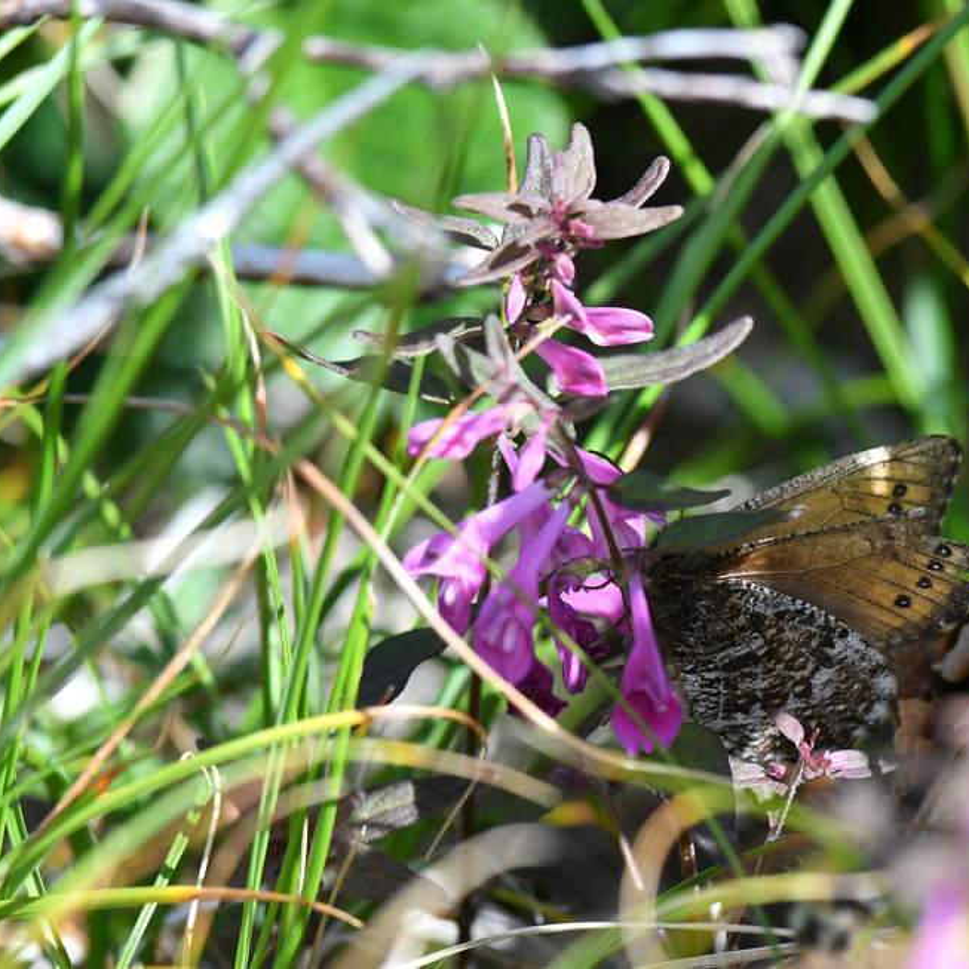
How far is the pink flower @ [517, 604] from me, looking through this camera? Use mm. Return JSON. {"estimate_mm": 182}
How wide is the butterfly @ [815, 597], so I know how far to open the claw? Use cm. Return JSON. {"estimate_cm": 3.5}
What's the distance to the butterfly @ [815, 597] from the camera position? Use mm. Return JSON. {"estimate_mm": 206}
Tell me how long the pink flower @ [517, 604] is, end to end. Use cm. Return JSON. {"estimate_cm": 1.7}
